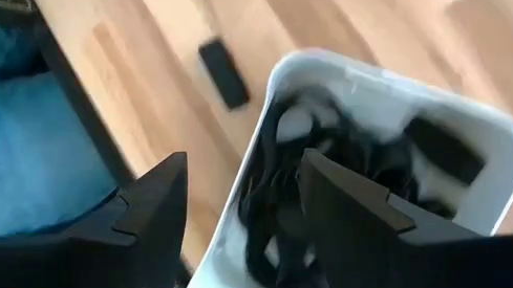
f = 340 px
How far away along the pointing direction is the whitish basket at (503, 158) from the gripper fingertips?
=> Roughly 6.3 centimeters ahead of the tips.
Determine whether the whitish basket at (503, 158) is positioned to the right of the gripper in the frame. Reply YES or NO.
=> YES
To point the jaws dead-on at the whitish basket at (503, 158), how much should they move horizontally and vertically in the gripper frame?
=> Move 14.3 centimeters to the right and 3.3 centimeters down.
